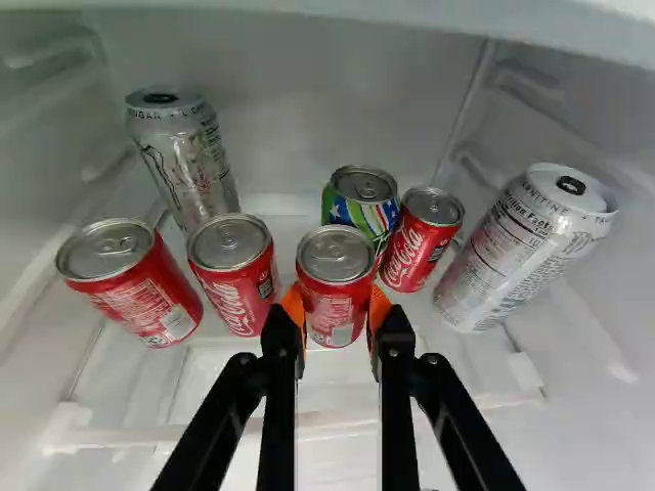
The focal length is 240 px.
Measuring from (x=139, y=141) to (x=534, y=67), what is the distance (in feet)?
1.082

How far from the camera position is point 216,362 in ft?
0.695

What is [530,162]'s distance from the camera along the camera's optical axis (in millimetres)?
216

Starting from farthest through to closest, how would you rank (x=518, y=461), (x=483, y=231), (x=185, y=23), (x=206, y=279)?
(x=518, y=461) → (x=185, y=23) → (x=483, y=231) → (x=206, y=279)

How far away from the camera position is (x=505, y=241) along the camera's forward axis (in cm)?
16.4

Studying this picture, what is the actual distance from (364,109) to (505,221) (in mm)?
193

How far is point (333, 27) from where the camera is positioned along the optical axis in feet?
0.707

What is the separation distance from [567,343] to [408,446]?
0.189m

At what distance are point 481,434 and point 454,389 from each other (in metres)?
0.019

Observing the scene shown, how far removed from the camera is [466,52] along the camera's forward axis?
237mm

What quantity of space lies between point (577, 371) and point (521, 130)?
0.210 meters

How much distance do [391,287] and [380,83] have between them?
0.705ft

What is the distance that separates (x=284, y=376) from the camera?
115 mm

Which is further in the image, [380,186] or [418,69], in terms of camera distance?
[418,69]

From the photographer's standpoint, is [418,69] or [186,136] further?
[418,69]

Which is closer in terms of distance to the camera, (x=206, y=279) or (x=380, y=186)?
(x=206, y=279)

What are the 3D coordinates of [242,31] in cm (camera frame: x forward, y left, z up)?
(21.1, 8.4, 19.9)

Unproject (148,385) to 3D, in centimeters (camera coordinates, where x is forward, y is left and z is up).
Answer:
(19.7, 15.3, -10.5)

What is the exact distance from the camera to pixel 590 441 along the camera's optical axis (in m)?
0.175

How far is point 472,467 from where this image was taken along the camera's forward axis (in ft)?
0.275

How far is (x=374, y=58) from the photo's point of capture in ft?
0.771

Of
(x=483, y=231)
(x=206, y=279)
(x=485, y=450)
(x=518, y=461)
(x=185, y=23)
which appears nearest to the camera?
(x=485, y=450)

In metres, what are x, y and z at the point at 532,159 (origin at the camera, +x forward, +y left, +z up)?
(0.214, -0.173, 0.086)
